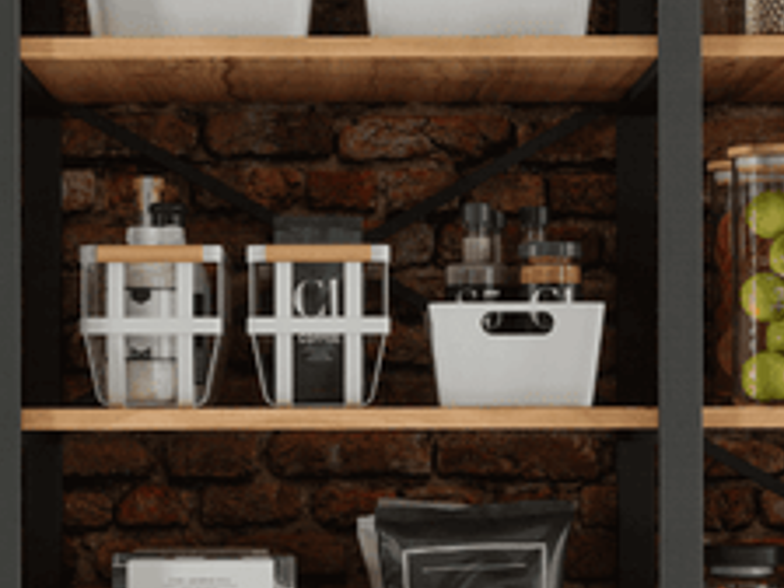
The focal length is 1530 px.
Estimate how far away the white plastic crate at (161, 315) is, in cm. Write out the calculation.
Edge pixels: (152, 244), (152, 406)
Actual size ≈ 20.0 cm
Apparent size = 406 − 244 = 162 px
Depth = focal length × actual size ÷ apparent size = 1530 × 20.0 ÷ 162 = 188.9 cm
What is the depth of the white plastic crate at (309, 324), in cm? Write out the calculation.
Edge pixels: (318, 243), (318, 404)
Actual size ≈ 19.9 cm
Apparent size = 404 − 243 = 161 px
Depth = focal length × actual size ÷ apparent size = 1530 × 19.9 ÷ 161 = 189.1 cm
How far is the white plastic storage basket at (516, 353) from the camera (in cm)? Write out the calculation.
Edge pixels: (431, 352), (600, 352)
Actual size ≈ 21.0 cm
Apparent size = 600 − 431 = 169 px
Depth = focal length × actual size ÷ apparent size = 1530 × 21.0 ÷ 169 = 190.1 cm
